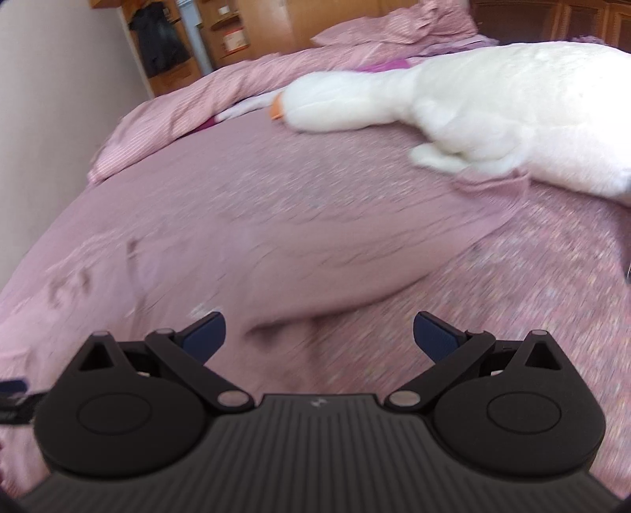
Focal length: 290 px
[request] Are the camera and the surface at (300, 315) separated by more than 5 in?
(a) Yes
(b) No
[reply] a
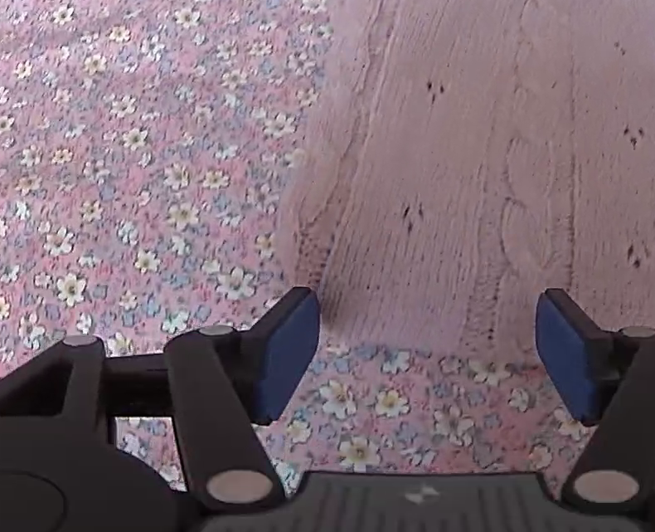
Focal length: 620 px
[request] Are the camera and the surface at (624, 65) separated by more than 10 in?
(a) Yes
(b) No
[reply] b
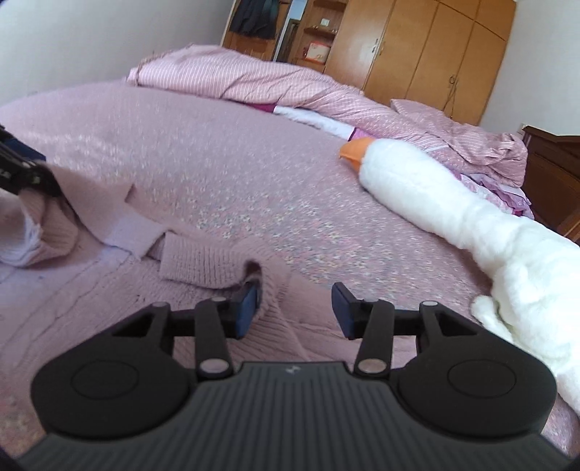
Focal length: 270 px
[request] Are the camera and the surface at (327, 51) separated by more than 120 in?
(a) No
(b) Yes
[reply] a
